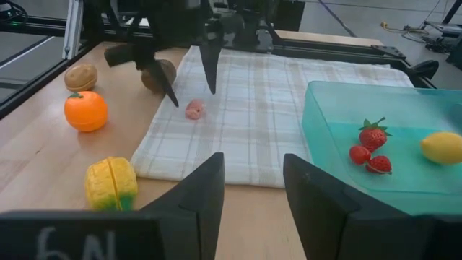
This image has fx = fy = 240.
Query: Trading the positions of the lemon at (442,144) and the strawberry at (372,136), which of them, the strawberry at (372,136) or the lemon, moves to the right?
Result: the strawberry
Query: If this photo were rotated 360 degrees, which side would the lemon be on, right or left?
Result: right
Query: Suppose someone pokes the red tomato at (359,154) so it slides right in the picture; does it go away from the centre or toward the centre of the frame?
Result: away from the centre
